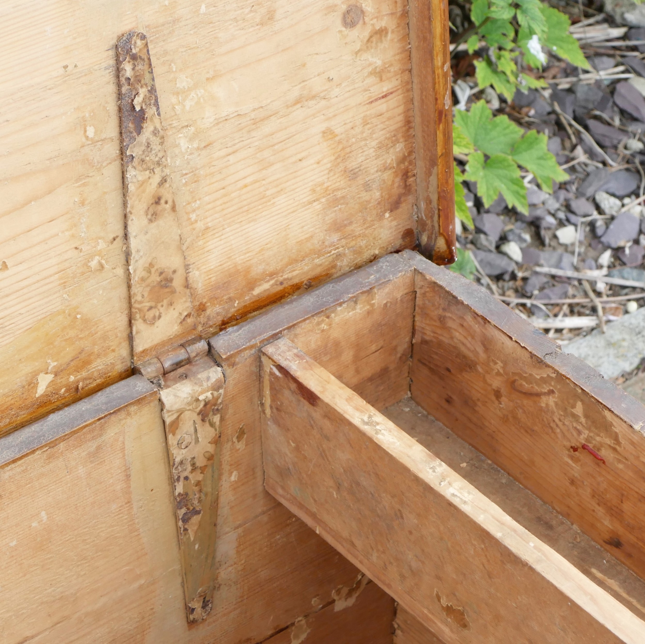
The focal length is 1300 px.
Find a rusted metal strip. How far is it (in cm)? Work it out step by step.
Location: (150, 211)
Opposite edges: (132, 31), (163, 348)
Size in pixels = √((163 − 132)² + (348 − 31)²) = 319 px
True size ≈ 24.5 cm
Distance = focal length × true size / size in pixels = 1300 × 24.5 / 319 = 99.8 cm
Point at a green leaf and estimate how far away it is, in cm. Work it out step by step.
Location: (488, 129)
Opposite edges: (454, 112), (515, 143)
Size in pixels = √((515 − 454)² + (143 − 112)²) = 68 px
True size ≈ 7.6 cm
Distance = focal length × true size / size in pixels = 1300 × 7.6 / 68 = 145.3 cm
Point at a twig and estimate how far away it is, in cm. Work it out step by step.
Location: (565, 322)
Opposite edges: (531, 322), (597, 321)
Size in pixels = √((597 − 531)² + (322 − 321)²) = 66 px
True size ≈ 7.8 cm
Distance = focal length × true size / size in pixels = 1300 × 7.8 / 66 = 153.6 cm
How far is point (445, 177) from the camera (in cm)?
110.7
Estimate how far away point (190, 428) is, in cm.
106.9
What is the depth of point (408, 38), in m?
1.05
